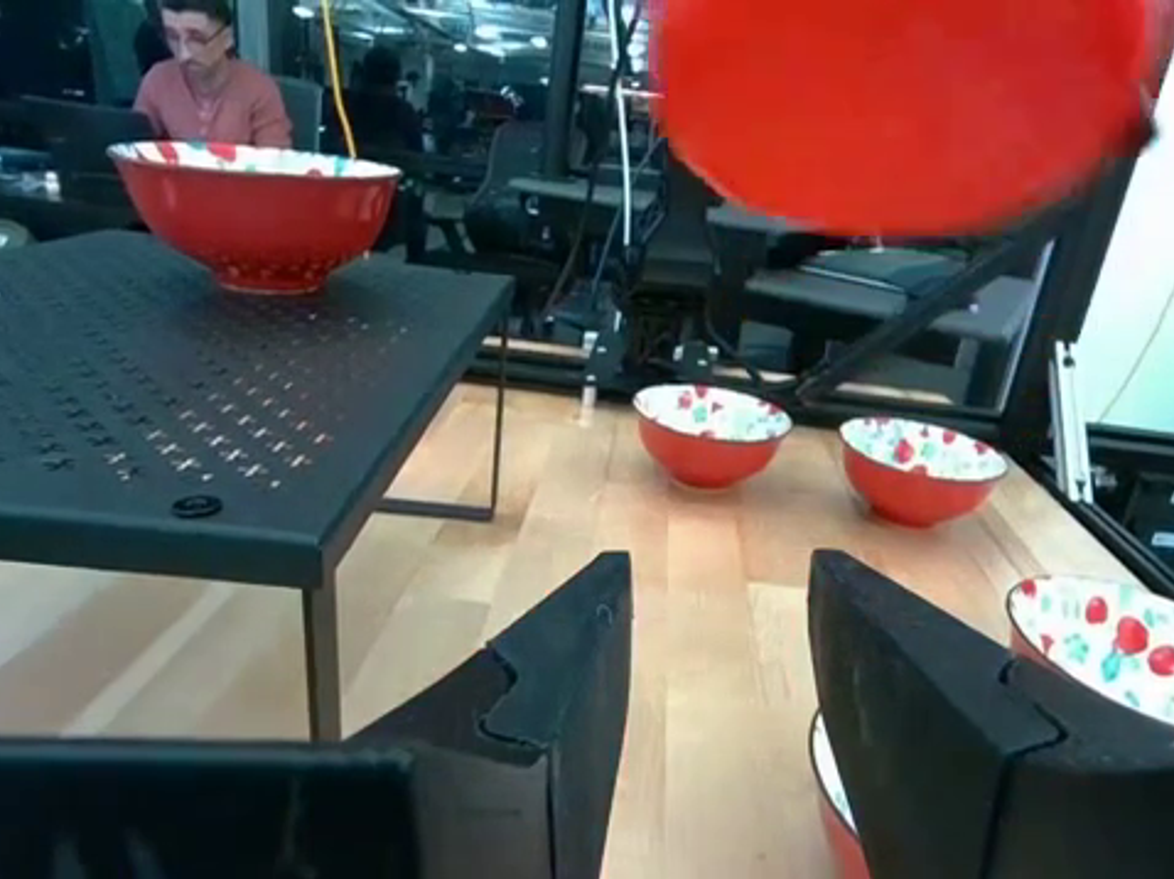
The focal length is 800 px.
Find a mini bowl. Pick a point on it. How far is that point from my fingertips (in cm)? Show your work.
Where the fingertips would meet: pixel (709, 588), depth ≈ 11.0 cm
Mini bowl: pixel (696, 453), depth ≈ 56.0 cm
Forward = object depth - fingertip depth = 56.0 - 11.0 = 45.0 cm
Right of the fingertips ≈ 3.2 cm
Down from the fingertips ≈ -1.6 cm
Distance = √(forward² + right² + down²) = √(45.0² + 3.2² + (-1.6)²) = 45.1 cm
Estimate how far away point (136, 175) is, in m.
0.320
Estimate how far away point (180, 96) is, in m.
2.128
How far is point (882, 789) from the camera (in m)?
0.079
